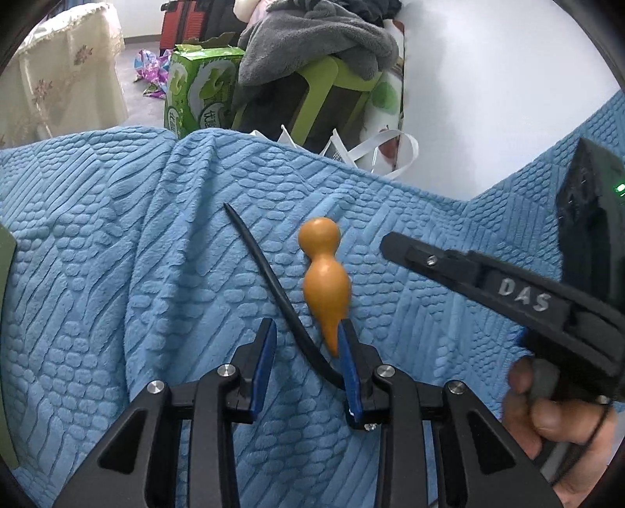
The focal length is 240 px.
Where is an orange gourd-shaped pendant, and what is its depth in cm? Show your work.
Location: (324, 281)
Endpoints: (320, 217), (333, 356)
Size in the image = √((333 - 320)² + (356 - 217)²) = 140 px
True size ≈ 8.7 cm
Depth = focal length × true size / size in the image = 240 × 8.7 / 140 = 14.9 cm
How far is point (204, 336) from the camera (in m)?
0.12
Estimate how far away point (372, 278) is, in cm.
18.5
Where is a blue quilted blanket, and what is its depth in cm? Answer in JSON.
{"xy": [117, 254], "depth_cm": 11.3}
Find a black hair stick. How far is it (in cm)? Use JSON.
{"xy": [279, 293], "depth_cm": 14.1}
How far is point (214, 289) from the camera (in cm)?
13.2
